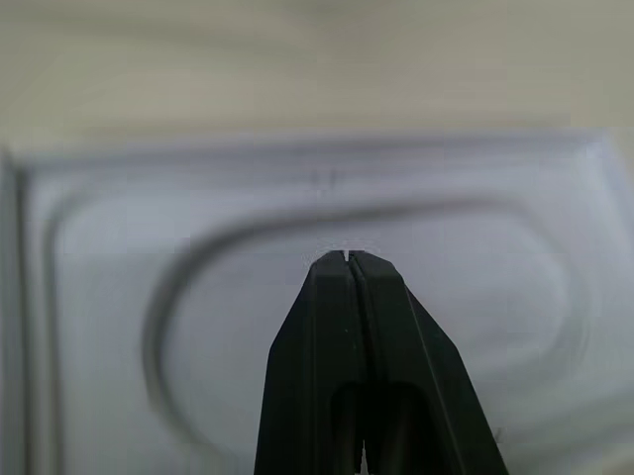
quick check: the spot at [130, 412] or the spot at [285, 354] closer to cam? The spot at [285, 354]
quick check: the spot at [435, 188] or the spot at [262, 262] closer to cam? The spot at [262, 262]
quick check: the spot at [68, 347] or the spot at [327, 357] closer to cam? The spot at [327, 357]
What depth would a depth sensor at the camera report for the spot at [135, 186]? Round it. Around 10 centimetres
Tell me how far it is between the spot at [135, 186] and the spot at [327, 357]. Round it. Around 7 centimetres
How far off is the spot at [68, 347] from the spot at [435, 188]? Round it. Around 11 centimetres
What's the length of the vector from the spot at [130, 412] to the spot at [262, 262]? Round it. Around 5 centimetres
